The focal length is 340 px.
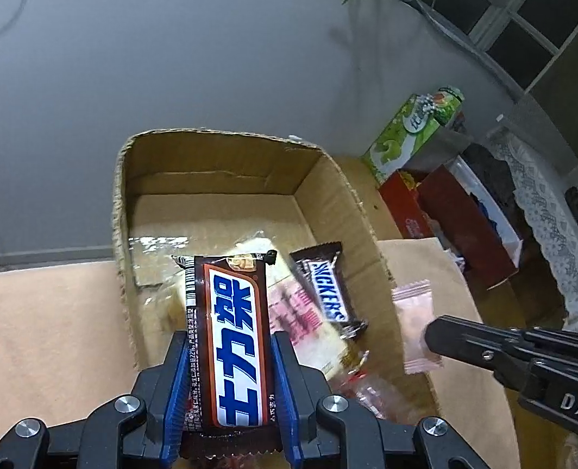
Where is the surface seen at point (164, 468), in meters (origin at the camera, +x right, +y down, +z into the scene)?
(-0.026, 0.053, 0.057)

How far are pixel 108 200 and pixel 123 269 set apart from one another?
623mm

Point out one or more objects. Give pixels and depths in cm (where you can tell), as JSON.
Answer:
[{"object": "open cardboard box", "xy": [124, 198]}, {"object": "green carton", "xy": [406, 133], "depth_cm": 76.0}, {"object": "red box", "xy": [455, 220], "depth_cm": 72.0}, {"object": "sachet", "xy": [414, 323], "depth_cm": 16.6}]

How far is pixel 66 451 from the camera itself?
0.050m

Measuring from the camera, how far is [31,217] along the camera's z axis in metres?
0.588

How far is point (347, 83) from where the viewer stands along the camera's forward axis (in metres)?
0.637

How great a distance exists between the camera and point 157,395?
0.242 feet

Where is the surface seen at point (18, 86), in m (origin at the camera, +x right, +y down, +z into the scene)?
(-0.408, -0.247, 0.350)

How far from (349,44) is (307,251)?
0.481 metres

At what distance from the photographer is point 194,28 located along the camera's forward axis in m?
0.421

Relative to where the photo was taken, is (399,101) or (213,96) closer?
(213,96)

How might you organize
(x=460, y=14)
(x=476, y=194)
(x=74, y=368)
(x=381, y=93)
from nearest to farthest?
(x=74, y=368) → (x=381, y=93) → (x=476, y=194) → (x=460, y=14)

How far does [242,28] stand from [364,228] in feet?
1.326

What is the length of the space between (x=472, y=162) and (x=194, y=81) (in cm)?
77.1

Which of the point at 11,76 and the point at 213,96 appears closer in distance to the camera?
the point at 11,76

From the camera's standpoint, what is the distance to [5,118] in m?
0.377

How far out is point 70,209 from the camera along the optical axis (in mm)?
631

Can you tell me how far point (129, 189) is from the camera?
0.724 feet
